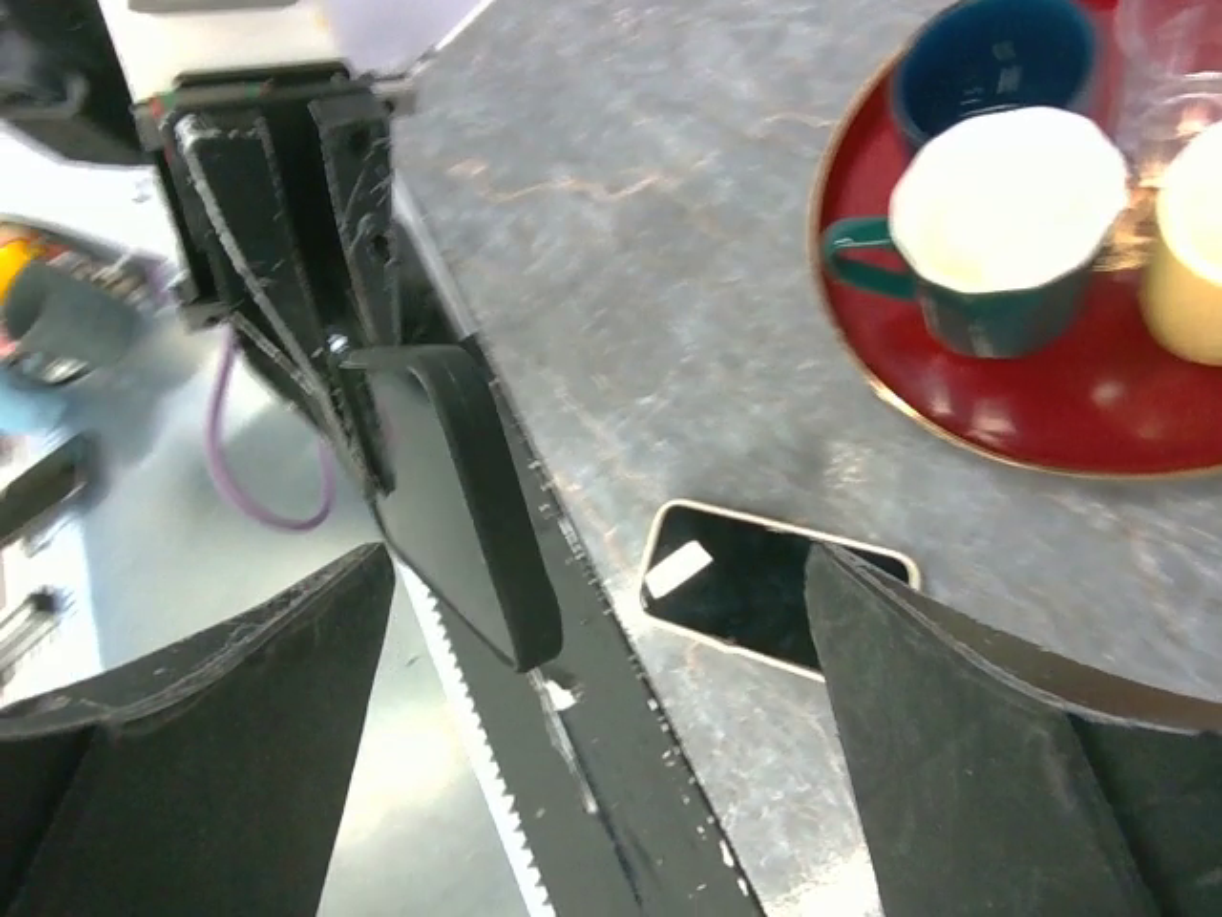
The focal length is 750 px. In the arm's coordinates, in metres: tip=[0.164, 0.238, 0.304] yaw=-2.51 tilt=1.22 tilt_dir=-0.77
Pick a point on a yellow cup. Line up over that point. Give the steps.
Yellow cup: pixel (1180, 285)
Going straight down, the gripper lands at: (826, 649)
Gap right in the picture ~ 0.165 m
Gap up in the picture ~ 0.129 m
Picture right, in the arm's axes = (cos(yaw), sin(yaw)) = (cos(-2.51), sin(-2.51)) = (-0.807, -0.590)
Picture up, in the arm's axes = (-sin(yaw), cos(yaw)) = (0.590, -0.807)
Move = gap right * picture right + gap up * picture up = 0.165 * (-0.807, -0.590) + 0.129 * (0.590, -0.807) = (-0.057, -0.201) m
New position = tip + move = (0.164, 0.238) + (-0.057, -0.201) = (0.107, 0.037) m
Distance to move = sqrt((-0.057)**2 + (-0.201)**2) = 0.209 m
Lined up before the move (within 0.02 m)? 0.209 >= 0.02, so no
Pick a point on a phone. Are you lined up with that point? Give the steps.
Phone: pixel (722, 574)
Going straight down, the gripper lands at: (826, 649)
Gap right in the picture ~ -0.052 m
Gap up in the picture ~ 0.043 m
Picture right, in the arm's axes = (cos(yaw), sin(yaw)) = (cos(-2.51), sin(-2.51)) = (-0.807, -0.590)
Picture up, in the arm's axes = (-sin(yaw), cos(yaw)) = (0.590, -0.807)
Move = gap right * picture right + gap up * picture up = -0.052 * (-0.807, -0.590) + 0.043 * (0.590, -0.807) = (0.067, -0.004) m
New position = tip + move = (0.164, 0.238) + (0.067, -0.004) = (0.231, 0.234) m
Distance to move = sqrt(0.067**2 + (-0.004)**2) = 0.067 m
Lined up (within 0.02 m)? 0.067 >= 0.02, so no
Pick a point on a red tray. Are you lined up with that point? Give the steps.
Red tray: pixel (1100, 405)
Going straight down, the gripper lands at: (826, 649)
Gap right in the picture ~ 0.146 m
Gap up in the picture ~ 0.112 m
Picture right, in the arm's axes = (cos(yaw), sin(yaw)) = (cos(-2.51), sin(-2.51)) = (-0.807, -0.590)
Picture up, in the arm's axes = (-sin(yaw), cos(yaw)) = (0.590, -0.807)
Move = gap right * picture right + gap up * picture up = 0.146 * (-0.807, -0.590) + 0.112 * (0.590, -0.807) = (-0.052, -0.177) m
New position = tip + move = (0.164, 0.238) + (-0.052, -0.177) = (0.112, 0.061) m
Distance to move = sqrt((-0.052)**2 + (-0.177)**2) = 0.184 m
Lined up (within 0.02 m)? 0.184 >= 0.02, so no
